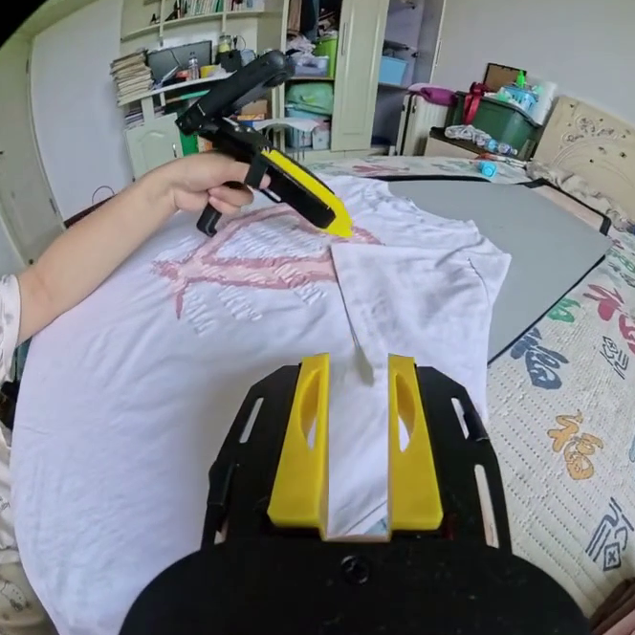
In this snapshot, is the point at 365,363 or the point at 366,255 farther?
the point at 366,255

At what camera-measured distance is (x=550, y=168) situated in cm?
129.4

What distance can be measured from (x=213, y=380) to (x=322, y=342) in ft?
0.405

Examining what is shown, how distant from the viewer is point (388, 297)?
34.8cm

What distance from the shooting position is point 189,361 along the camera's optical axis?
0.288m

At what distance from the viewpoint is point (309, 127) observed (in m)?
2.090

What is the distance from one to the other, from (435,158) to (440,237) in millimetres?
1109

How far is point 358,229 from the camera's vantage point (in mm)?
491

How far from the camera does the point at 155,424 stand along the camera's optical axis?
23.6 centimetres

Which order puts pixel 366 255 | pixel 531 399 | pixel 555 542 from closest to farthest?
1. pixel 555 542
2. pixel 531 399
3. pixel 366 255

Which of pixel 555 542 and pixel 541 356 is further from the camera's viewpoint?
pixel 541 356

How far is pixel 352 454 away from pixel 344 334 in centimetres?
13.7

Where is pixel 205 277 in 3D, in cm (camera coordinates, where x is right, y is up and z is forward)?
(-16.8, 6.2, 39.4)

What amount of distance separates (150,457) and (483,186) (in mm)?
1242

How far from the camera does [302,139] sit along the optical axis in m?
2.811

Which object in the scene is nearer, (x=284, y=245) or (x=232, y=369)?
(x=232, y=369)

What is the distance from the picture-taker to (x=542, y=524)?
14.4 cm

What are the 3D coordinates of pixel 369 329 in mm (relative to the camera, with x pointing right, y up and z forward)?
(60, -13, 307)

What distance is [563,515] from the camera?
14.3 centimetres

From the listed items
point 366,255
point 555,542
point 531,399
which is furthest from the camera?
point 366,255

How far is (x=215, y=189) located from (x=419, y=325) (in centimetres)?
33.9

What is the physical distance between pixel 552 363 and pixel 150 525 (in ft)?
1.648

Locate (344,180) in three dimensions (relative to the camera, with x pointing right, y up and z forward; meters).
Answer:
(0.064, 0.383, 0.713)
